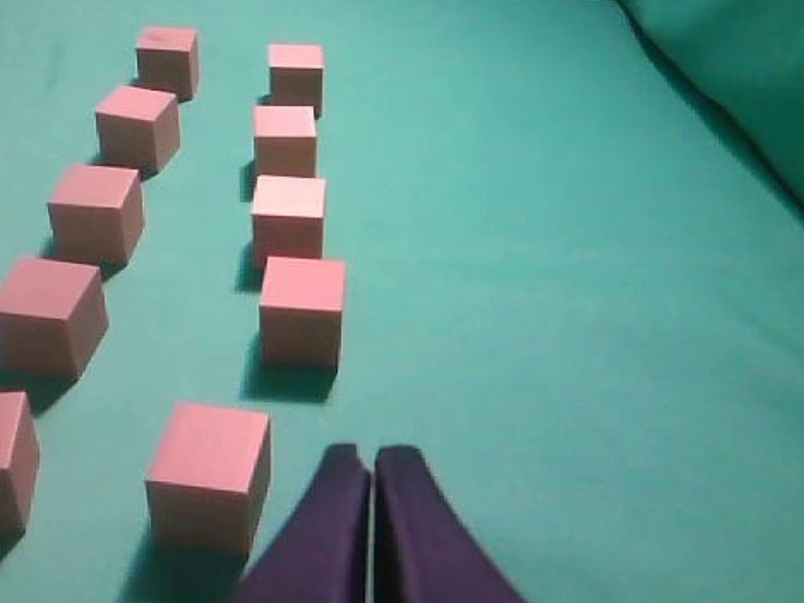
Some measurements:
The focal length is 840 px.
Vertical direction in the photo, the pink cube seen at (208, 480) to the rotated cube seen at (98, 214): up.
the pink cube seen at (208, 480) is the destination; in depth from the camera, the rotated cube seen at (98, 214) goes closer
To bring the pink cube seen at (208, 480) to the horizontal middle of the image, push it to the right.
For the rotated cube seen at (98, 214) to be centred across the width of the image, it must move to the right.
